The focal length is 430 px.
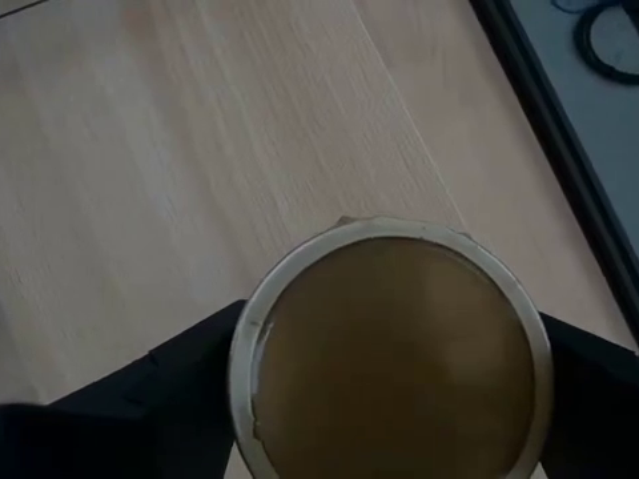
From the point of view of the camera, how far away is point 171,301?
190mm

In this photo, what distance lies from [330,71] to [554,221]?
249 mm

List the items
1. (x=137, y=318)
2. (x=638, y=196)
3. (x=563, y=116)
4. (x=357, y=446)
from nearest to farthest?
1. (x=357, y=446)
2. (x=137, y=318)
3. (x=563, y=116)
4. (x=638, y=196)

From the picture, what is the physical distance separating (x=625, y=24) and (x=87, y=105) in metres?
1.577

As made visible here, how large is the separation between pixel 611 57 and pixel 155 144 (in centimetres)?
148.3

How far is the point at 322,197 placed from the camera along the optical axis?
0.198 meters

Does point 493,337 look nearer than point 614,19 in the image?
Yes

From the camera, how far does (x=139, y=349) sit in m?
0.187

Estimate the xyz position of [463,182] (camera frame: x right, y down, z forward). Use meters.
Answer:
(0.120, -0.047, 0.355)

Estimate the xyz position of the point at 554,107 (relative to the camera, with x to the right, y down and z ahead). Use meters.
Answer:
(0.198, -0.111, 0.357)

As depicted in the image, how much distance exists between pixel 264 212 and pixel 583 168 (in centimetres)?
29.7

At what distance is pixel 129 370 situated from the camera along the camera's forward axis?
69 millimetres

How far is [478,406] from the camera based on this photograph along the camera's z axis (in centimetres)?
7.8

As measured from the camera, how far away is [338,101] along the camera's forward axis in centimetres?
20.4

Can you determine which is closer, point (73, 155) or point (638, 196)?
point (73, 155)

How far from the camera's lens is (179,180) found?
0.196 m

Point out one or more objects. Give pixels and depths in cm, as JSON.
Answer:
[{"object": "small tan-lidded spice jar", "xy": [392, 349], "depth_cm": 8.0}]

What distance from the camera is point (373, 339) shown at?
80 mm
